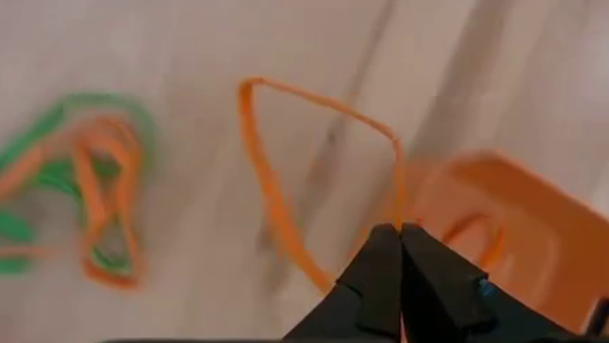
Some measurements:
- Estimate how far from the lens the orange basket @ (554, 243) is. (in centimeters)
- 26.4 cm
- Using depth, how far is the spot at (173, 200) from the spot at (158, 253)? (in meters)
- 0.026 m
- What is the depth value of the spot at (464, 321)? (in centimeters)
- 5.8 cm
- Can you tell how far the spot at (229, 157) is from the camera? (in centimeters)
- 21.6 cm
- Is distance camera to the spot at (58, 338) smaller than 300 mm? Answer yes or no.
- yes
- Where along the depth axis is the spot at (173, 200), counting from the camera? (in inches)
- 8.4 in
